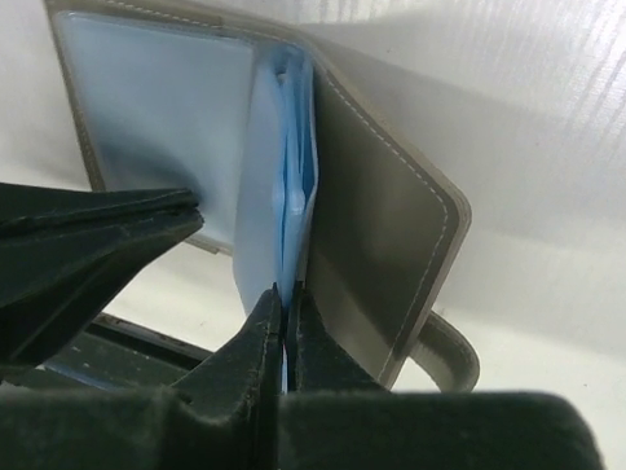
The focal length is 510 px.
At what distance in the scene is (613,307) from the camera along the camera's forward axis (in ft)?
0.56

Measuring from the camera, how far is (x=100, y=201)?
0.537ft

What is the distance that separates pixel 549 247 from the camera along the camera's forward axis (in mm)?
164

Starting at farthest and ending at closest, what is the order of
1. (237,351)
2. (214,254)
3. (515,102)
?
1. (214,254)
2. (515,102)
3. (237,351)

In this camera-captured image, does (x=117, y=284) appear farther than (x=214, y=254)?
No

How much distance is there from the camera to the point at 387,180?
0.406 feet

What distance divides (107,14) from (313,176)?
0.09 m

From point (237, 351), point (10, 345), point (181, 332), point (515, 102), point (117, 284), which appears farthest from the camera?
point (181, 332)

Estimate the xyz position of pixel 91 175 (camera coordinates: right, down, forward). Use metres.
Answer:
(-0.091, -0.024, 0.206)

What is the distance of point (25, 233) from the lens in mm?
145

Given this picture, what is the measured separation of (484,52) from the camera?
0.432 ft

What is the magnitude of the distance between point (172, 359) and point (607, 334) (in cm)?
23.0

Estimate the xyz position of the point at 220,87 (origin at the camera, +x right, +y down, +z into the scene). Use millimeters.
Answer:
(-28, -45, 156)

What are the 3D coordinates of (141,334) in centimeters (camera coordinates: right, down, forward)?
(-10.0, 5.8, 29.6)

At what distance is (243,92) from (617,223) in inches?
4.67

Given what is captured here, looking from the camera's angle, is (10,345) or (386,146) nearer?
(386,146)

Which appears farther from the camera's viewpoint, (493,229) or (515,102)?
(493,229)

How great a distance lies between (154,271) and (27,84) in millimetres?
99

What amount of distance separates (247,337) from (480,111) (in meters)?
0.09

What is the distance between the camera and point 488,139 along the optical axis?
14.7cm

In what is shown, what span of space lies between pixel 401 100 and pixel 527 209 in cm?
5.2

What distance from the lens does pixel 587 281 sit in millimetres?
167

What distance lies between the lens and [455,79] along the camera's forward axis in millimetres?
139
